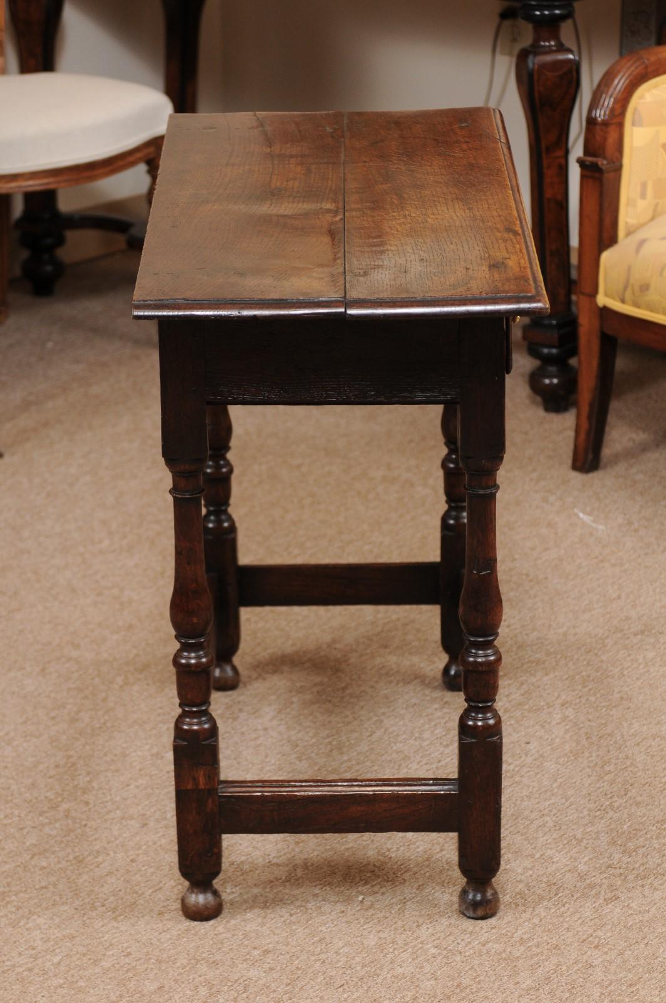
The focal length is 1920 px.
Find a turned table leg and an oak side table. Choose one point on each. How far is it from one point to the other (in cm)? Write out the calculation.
Turned table leg: at (482, 630), depth ≈ 217.6 cm
Oak side table: at (338, 331), depth ≈ 205.9 cm
Gap in the image plane ≈ 36.7 cm
Depth gap = 217.6 − 205.9 = 11.7 cm
Total distance = √(gap in the image plane² + depth gap²) = √(36.7² + 11.7²) = 38.5 cm
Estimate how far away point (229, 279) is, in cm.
202.3
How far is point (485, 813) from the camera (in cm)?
223.9
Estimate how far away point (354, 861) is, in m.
2.40
